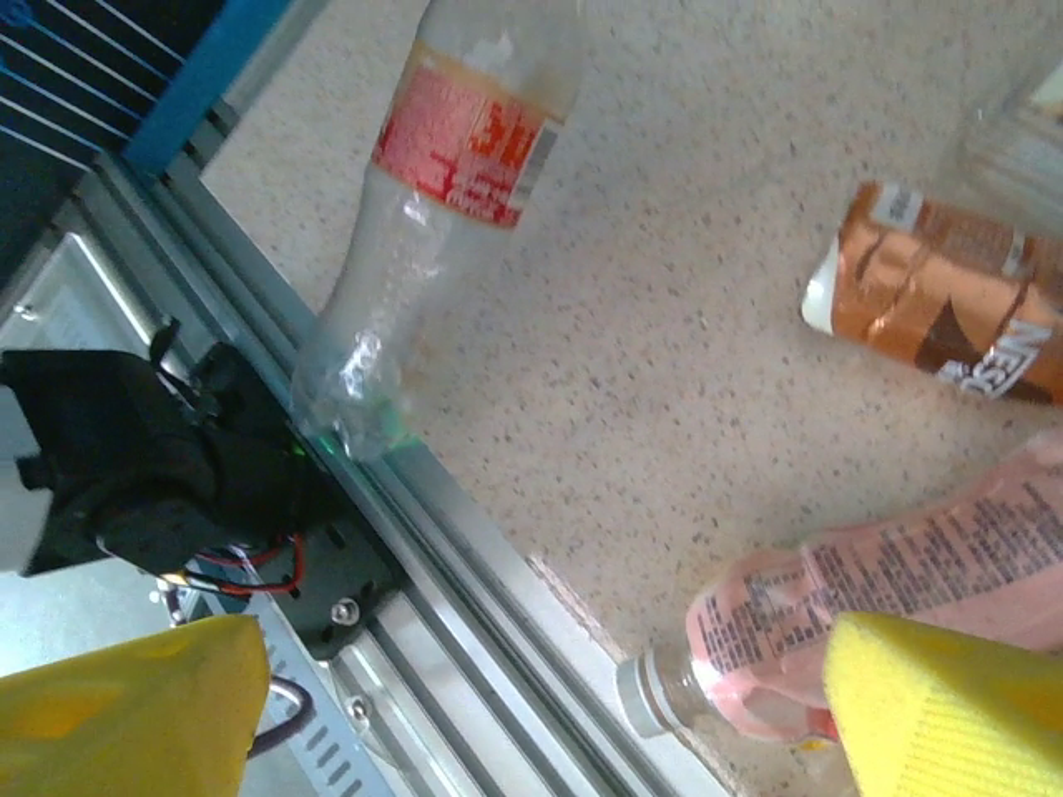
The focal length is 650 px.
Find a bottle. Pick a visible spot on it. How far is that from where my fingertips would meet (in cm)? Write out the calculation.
Where the fingertips would meet: pixel (543, 646), depth ~ 9.3 cm
Bottle: pixel (485, 95), depth ~ 21.9 cm
Forward = object depth - fingertip depth = 21.9 - 9.3 = 12.6 cm
Right of the fingertips ~ -1.8 cm
Down from the fingertips ~ -13.9 cm
Straight-line distance = sqrt(forward**2 + right**2 + down**2) = sqrt(12.6**2 + (-1.8)**2 + (-13.9)**2) = 18.8 cm
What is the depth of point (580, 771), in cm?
29.2
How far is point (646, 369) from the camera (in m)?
0.308
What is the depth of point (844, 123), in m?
0.290
